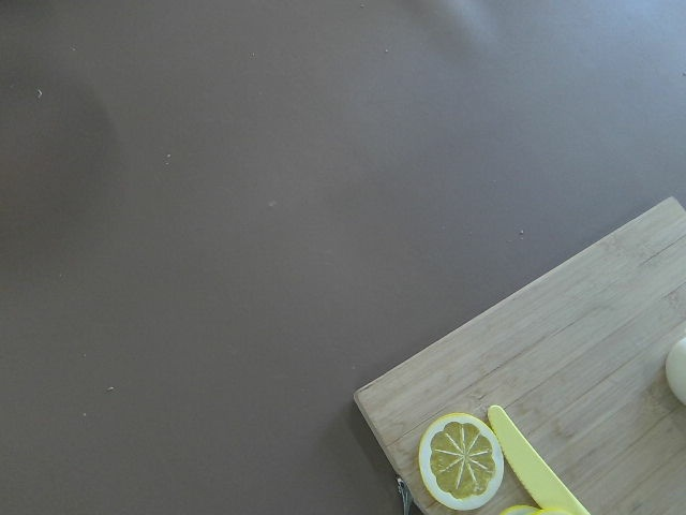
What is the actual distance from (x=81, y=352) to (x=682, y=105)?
1.915 feet

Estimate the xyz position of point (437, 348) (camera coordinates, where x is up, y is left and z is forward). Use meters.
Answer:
(-0.063, -0.068, 0.358)

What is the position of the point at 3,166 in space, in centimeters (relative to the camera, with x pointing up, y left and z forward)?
(7.2, 26.2, 38.3)

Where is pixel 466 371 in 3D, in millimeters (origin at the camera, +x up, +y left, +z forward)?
(-79, -88, 354)

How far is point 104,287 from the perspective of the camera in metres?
0.360

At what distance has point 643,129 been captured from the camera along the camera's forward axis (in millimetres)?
479

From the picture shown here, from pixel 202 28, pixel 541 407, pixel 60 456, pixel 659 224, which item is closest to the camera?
pixel 60 456

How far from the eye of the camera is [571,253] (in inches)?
16.47

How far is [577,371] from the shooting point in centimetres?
36.5

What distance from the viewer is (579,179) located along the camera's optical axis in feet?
1.467

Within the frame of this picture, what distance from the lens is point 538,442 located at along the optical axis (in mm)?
342

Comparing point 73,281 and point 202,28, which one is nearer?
point 73,281

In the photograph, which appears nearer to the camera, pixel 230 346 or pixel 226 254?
pixel 230 346

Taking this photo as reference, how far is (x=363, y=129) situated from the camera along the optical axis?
43.8 centimetres

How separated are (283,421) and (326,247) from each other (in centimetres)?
13.4

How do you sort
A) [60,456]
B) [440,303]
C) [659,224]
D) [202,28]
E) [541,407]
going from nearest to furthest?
1. [60,456]
2. [541,407]
3. [440,303]
4. [659,224]
5. [202,28]

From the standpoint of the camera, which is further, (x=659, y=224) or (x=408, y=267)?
(x=659, y=224)

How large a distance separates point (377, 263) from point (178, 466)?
0.200 meters

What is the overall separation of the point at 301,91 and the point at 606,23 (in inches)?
13.43

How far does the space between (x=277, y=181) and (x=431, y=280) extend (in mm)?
148

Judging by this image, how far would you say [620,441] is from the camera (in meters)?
0.350

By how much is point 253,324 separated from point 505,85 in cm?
32.7

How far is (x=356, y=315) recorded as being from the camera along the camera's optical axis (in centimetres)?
37.6
